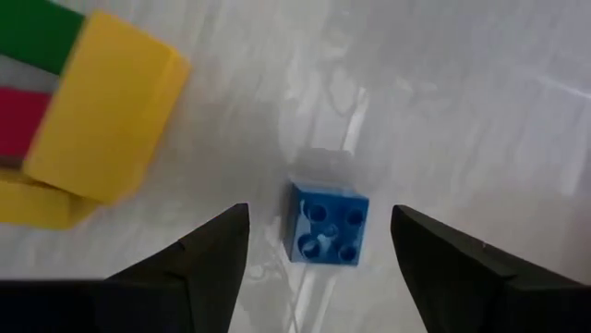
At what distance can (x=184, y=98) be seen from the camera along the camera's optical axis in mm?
132

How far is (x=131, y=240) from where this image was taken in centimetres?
13.6

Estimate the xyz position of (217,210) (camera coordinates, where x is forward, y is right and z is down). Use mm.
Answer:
(141, -36, 21)

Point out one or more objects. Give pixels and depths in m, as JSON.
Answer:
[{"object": "small blue cube", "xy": [325, 225], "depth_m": 0.130}]

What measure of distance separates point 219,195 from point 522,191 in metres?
0.165

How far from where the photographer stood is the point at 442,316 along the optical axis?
8.2cm

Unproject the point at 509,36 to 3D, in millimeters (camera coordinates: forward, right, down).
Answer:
(154, 112, -67)

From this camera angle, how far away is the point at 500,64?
0.156 m

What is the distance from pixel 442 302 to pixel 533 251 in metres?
0.137

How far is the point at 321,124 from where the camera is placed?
0.472 feet

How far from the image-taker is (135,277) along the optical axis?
2.26 inches

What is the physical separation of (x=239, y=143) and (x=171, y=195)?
0.039m

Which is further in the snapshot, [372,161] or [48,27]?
[372,161]

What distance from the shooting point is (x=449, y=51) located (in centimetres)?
15.0

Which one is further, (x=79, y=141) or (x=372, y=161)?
(x=372, y=161)

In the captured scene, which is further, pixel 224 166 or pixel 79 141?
pixel 224 166

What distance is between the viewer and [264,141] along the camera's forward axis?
0.141 m

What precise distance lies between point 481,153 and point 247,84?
12.8cm
